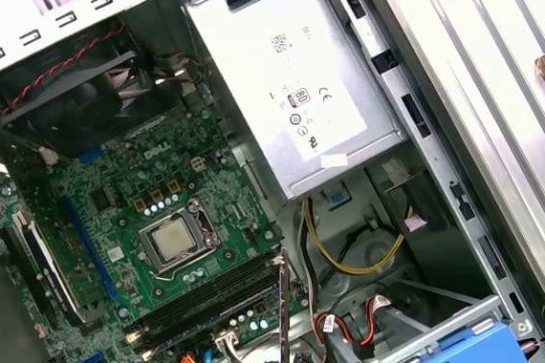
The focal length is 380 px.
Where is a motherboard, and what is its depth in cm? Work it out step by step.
Location: (138, 245)
Endpoints: (21, 294), (254, 192)
Apparent span = sqrt((254 - 21)^2 + (294 - 192)^2) = 254 px
True span ≈ 24.2 cm
Depth = focal length * true span / apparent span = 380 * 24.2 / 254 = 36.2 cm
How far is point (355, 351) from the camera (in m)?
0.285
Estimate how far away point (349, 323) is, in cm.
36.6
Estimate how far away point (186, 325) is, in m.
0.353
